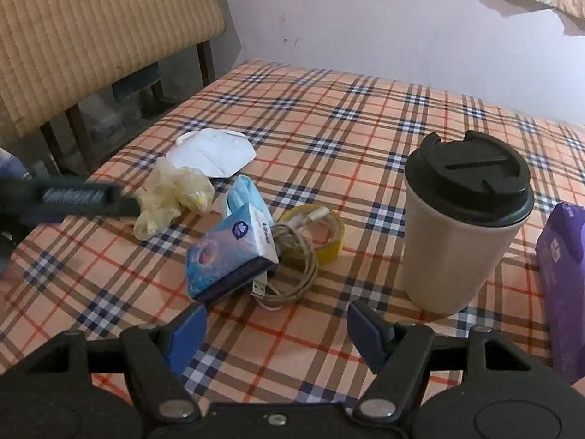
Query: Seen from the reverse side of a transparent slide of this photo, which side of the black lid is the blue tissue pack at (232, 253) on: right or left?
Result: right
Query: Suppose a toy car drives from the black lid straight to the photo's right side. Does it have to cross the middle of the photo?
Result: no
